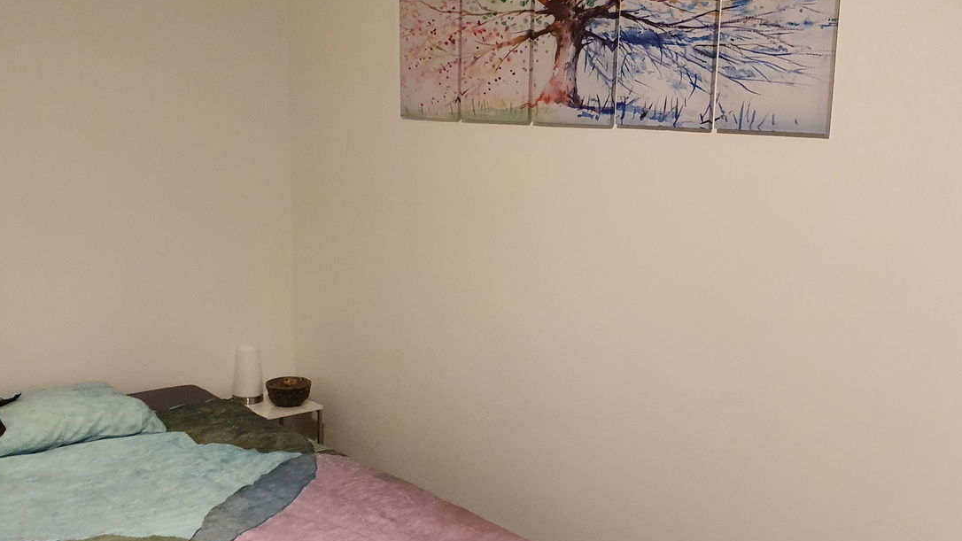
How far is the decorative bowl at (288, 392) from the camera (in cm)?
413.0
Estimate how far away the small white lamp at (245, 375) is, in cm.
416.0
